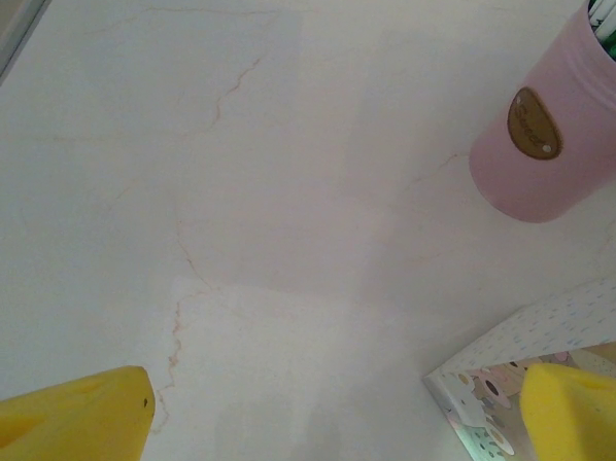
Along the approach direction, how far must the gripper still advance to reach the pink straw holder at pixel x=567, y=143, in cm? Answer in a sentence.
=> For the fingertips to be even with the pink straw holder at pixel x=567, y=143, the arm must advance 20.4 cm.
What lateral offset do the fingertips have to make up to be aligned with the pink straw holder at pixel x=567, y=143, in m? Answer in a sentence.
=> The arm's lateral step to align the jaws with the pink straw holder at pixel x=567, y=143 is 0.158 m to the right.
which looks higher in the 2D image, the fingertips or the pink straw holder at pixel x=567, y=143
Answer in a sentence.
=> In the 2D image, the pink straw holder at pixel x=567, y=143 appears higher than the fingertips.
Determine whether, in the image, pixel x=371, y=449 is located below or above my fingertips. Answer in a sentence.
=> Pixel x=371, y=449 appears below the fingertips in the image.
